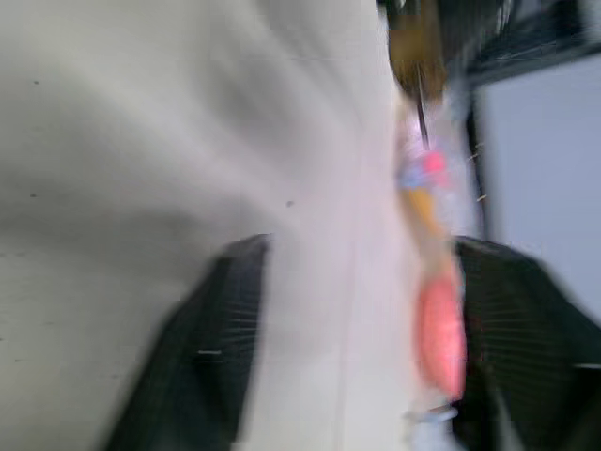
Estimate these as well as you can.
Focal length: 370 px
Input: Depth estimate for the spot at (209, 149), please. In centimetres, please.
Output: 13 centimeters.
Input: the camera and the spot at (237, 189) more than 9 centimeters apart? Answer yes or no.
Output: Yes.
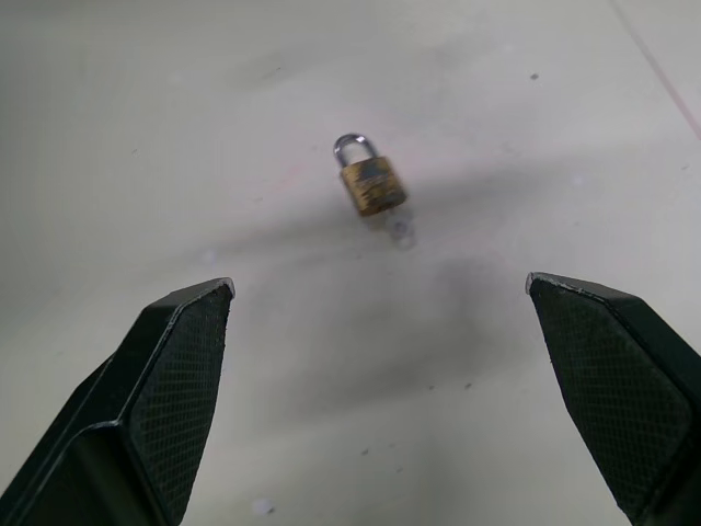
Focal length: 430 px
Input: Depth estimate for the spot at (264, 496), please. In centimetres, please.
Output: 12 centimeters.
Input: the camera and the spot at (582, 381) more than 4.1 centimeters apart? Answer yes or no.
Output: Yes.
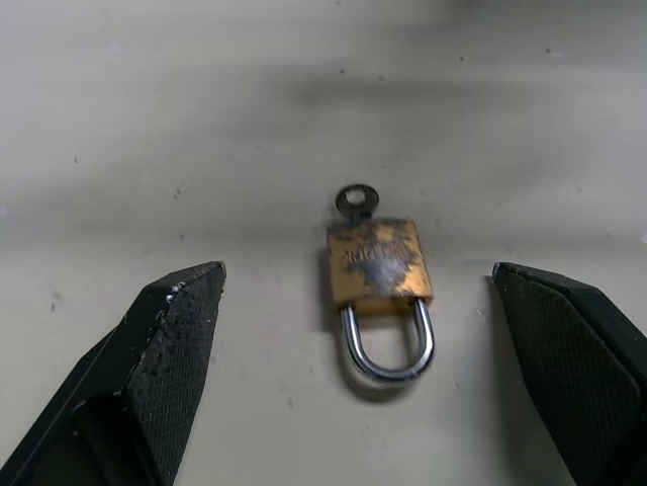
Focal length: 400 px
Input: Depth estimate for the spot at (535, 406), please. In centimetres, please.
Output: 8 centimeters.
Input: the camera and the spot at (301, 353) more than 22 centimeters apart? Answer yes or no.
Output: No.
